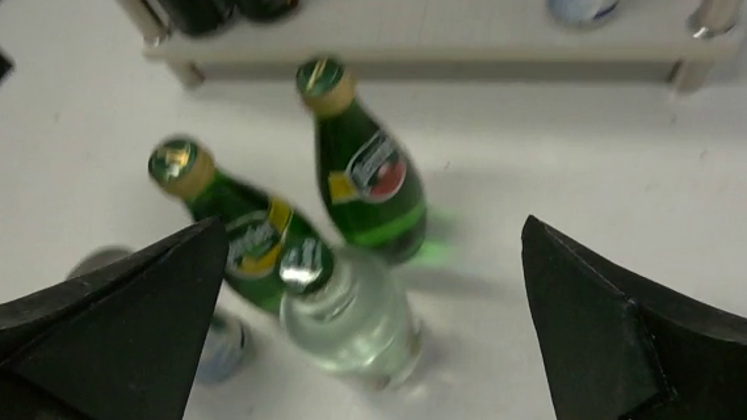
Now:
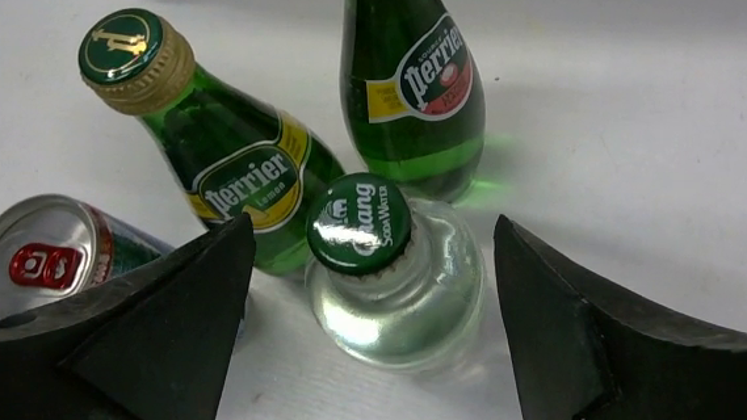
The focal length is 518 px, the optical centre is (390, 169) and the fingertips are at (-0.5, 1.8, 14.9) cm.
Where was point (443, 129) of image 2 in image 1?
[387, 207]
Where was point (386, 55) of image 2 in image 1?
[340, 158]
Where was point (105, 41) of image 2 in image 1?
[165, 154]
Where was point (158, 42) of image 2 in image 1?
[195, 155]
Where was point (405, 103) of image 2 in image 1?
[354, 190]
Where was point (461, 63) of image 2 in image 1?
[394, 163]
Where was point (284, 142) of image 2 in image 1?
[272, 214]
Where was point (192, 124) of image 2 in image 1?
[212, 202]
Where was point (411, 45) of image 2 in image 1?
[355, 152]
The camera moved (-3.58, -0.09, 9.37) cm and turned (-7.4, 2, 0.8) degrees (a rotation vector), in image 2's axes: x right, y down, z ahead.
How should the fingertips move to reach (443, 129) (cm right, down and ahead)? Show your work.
In image 1: (387, 207)
Lens distortion: small
Without the rotation = (387, 207) rotated by (7.4, -2, -0.8) degrees = (369, 140)
Disparity in x = 369 − 443 = -74 px
Pixels from centre = 369 − 390 = -21 px
Depth = (focal length × move right − pixels from centre × move ahead) ÷ disparity = (518 × (-3.58) − (-21) × 9.37) ÷ (-74) = (-1854.44 − (-196.77)) ÷ (-74) = -1657.67 ÷ (-74) = 22.4 cm
Right of the camera = (x − centre x) × depth ÷ focal length = (443 − 390) × 22.4 ÷ 518 = 2.3 cm
Down from the camera = (y − centre y) × depth ÷ focal length = (129 − 169) × 22.4 ÷ 518 = -1.7 cm
From the fingertips = (right, down, depth) − fingertips = (2.3, -1.7, 22.4) − (-0.5, 1.8, 14.9) = (2.8, -3.5, 7.5) cm
Is that point where the fingertips would close? no
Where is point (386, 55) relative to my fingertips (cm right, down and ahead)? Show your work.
In image 1: (340, 158)
Lens distortion: small
Without the rotation = (340, 158) rotated by (7.4, -2, -0.8) degrees = (320, 91)
Disparity in x = 320 − 386 = -66 px
Pixels from centre = 320 − 390 = -70 px
Depth = (focal length × move right − pixels from centre × move ahead) ÷ disparity = (518 × (-3.58) − (-70) × 9.37) ÷ (-66) = (-1854.44 − (-655.9)) ÷ (-66) = -1198.54 ÷ (-66) = 18.2 cm
Right of the camera = (x − centre x) × depth ÷ focal length = (386 − 390) × 18.2 ÷ 518 = -0.1 cm
Down from the camera = (y − centre y) × depth ÷ focal length = (55 − 169) × 18.2 ÷ 518 = -4.0 cm
From the fingertips = (right, down, depth) − fingertips = (-0.1, -4.0, 18.2) − (-0.5, 1.8, 14.9) = (0.4, -5.8, 3.3) cm
Is that point where the fingertips would close? no
